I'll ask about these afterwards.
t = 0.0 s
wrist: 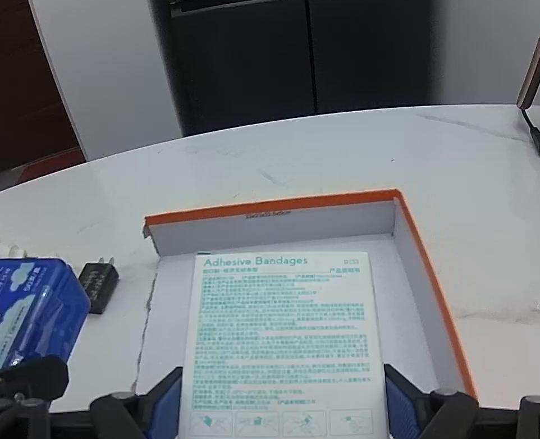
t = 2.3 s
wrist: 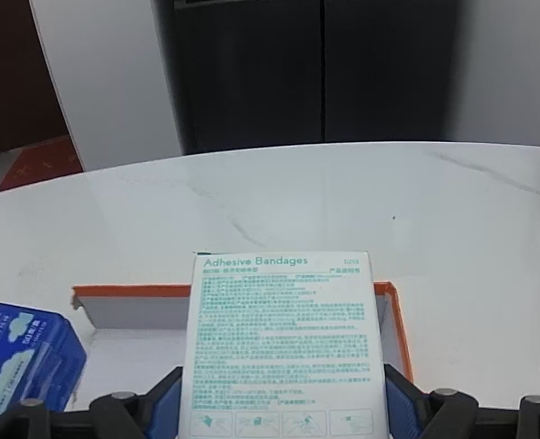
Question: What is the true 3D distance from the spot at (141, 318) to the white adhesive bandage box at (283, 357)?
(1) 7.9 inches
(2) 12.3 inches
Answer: (1) 7.9 inches

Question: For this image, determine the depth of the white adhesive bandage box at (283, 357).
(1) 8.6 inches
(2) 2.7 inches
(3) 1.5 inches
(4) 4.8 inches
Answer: (4) 4.8 inches

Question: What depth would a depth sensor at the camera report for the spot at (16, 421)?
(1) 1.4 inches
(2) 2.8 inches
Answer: (2) 2.8 inches

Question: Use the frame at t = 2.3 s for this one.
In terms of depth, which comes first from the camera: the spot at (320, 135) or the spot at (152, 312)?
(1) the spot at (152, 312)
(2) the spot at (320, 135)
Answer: (1) the spot at (152, 312)

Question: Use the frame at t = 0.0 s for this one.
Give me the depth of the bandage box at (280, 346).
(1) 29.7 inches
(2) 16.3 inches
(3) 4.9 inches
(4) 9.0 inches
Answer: (3) 4.9 inches

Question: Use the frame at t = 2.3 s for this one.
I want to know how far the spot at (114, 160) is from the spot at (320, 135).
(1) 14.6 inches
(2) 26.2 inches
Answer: (2) 26.2 inches

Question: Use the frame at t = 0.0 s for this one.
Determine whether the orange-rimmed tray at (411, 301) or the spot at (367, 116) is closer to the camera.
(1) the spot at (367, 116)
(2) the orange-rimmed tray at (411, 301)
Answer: (2) the orange-rimmed tray at (411, 301)

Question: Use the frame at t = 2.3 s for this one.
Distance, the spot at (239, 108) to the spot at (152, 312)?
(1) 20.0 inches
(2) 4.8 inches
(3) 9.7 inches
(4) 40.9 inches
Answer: (4) 40.9 inches

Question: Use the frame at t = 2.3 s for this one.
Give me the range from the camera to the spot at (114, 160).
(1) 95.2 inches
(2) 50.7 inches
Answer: (2) 50.7 inches

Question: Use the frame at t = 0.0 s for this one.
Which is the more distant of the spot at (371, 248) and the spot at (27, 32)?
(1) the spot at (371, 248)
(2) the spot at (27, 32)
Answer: (2) the spot at (27, 32)

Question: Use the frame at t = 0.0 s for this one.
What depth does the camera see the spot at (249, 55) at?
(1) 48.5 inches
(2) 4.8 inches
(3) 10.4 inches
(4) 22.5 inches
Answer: (1) 48.5 inches

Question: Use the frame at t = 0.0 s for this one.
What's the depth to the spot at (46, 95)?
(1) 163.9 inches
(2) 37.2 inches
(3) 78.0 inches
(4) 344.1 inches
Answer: (3) 78.0 inches

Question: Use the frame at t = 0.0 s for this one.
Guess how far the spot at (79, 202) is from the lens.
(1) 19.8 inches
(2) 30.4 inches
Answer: (1) 19.8 inches

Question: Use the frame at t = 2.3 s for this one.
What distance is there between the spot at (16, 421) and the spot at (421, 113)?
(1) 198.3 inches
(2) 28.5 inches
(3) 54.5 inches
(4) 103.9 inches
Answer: (3) 54.5 inches

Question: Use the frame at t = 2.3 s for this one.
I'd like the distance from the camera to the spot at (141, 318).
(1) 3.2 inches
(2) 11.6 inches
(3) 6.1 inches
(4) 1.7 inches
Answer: (2) 11.6 inches

